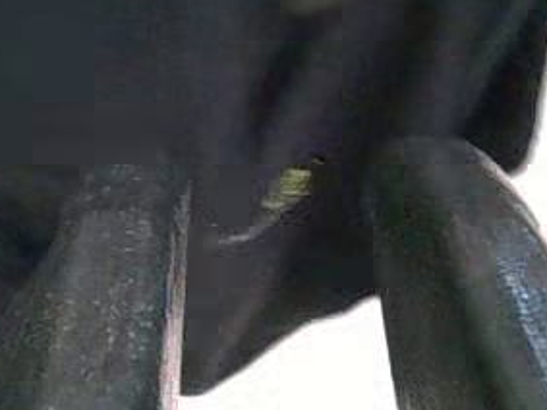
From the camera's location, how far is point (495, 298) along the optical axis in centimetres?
6.6

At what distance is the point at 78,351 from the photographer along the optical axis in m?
0.058

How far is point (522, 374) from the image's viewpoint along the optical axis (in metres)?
0.061

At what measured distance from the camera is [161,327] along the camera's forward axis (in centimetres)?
6.2

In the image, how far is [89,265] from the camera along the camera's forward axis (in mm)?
65

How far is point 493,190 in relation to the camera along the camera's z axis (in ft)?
0.260

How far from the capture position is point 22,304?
0.213 feet
